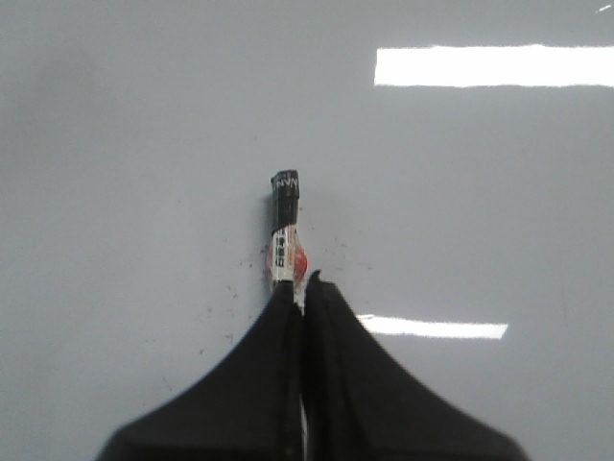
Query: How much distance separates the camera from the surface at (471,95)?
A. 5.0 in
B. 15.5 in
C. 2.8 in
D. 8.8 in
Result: B
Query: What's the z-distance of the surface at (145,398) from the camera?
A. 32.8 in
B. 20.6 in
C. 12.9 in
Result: C
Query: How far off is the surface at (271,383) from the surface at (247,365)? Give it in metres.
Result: 0.009 m
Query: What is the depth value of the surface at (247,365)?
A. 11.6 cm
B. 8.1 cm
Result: B
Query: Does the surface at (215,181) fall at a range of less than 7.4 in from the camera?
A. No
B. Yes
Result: A
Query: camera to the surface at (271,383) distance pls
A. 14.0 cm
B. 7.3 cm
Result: B
